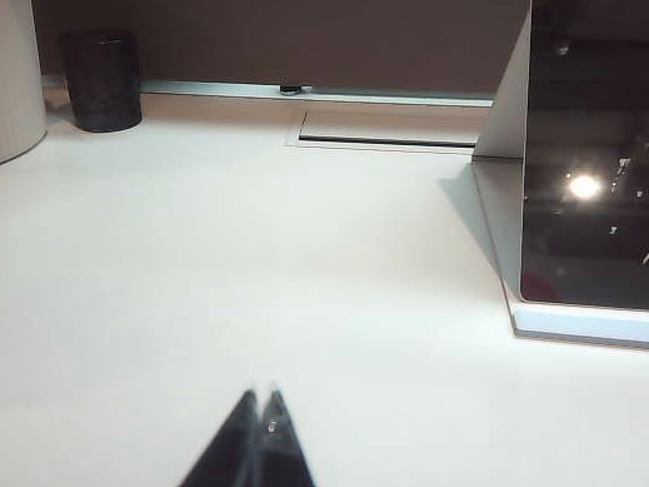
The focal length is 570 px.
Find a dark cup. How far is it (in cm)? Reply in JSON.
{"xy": [101, 68], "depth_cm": 61.0}
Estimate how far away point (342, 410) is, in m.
0.299
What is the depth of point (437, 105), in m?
0.724
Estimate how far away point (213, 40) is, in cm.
71.3
